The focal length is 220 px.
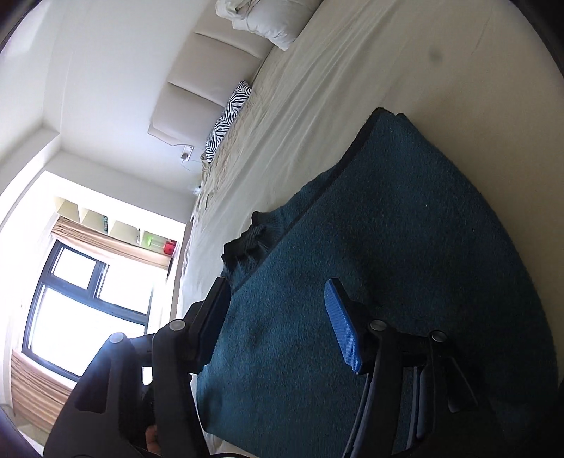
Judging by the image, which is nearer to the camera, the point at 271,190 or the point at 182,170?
the point at 271,190

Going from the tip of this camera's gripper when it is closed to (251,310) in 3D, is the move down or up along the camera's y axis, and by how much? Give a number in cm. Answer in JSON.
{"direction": "down", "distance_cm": 6.6}

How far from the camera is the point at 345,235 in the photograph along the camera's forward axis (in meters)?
0.162

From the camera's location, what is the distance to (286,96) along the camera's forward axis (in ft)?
1.424

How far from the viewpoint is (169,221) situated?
2160 mm

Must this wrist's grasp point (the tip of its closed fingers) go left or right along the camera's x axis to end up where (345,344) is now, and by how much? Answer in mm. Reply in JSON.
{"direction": "right", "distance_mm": 28}

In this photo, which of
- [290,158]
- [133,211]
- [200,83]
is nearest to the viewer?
[290,158]

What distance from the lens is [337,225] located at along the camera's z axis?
0.566 feet

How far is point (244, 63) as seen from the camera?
1192 mm

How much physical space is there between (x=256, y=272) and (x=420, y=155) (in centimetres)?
22.3

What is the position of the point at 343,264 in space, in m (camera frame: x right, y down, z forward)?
(0.050, 0.029, 0.156)

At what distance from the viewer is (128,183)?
2003 millimetres

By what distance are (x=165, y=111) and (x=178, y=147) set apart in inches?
16.76

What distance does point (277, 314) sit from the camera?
8.14 inches

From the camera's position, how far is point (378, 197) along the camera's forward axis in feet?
0.473

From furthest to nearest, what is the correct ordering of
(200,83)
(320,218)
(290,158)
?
(200,83) > (290,158) > (320,218)

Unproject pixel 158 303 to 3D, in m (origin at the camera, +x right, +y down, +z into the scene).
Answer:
(-1.485, 0.982, 2.312)

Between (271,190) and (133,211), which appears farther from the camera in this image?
(133,211)

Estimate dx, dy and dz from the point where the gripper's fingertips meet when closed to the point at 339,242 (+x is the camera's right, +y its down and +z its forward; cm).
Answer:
(4.8, -2.3, 3.6)

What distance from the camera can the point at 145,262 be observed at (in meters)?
2.425

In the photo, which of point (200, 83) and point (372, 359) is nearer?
point (372, 359)

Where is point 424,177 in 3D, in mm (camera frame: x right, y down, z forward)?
(96, -31, 115)

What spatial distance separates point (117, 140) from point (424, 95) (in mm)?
2444

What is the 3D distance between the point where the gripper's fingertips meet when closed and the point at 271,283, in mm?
107

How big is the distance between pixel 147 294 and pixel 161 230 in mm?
950

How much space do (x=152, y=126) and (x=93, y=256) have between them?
1936 mm

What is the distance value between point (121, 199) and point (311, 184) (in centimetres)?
238.8
